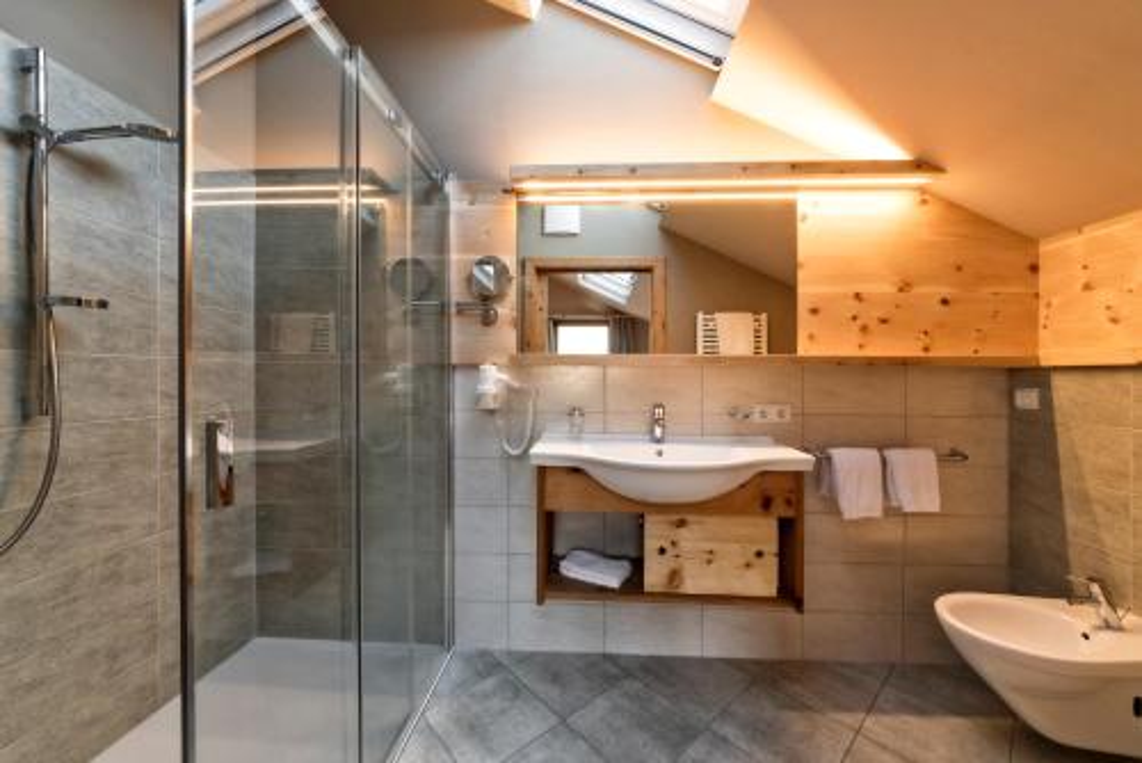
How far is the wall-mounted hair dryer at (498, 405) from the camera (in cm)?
193.1
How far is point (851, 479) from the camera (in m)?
1.75
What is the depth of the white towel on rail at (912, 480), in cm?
175.3
